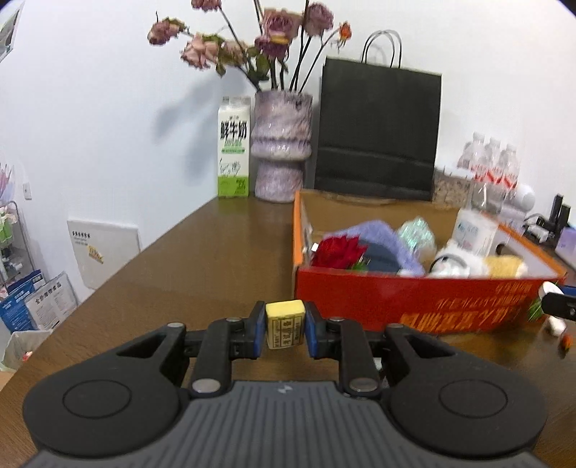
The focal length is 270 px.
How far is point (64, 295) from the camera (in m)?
0.983
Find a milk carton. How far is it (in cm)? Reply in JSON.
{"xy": [234, 109], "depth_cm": 53.7}
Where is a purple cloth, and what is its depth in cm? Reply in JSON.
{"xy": [374, 231], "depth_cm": 36.9}
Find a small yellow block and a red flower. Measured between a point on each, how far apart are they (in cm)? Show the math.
Small yellow block: at (284, 317), depth ≈ 12.9 cm
Red flower: at (337, 252), depth ≈ 24.3 cm
Offset in the image plane ≈ 5.5 cm
Depth offset = 24.3 - 12.9 = 11.4 cm
Distance = sqrt(offset in the image plane^2 + depth offset^2) = sqrt(5.5^2 + 11.4^2) = 12.7 cm
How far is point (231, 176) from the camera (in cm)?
59.3
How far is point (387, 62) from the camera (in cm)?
51.7
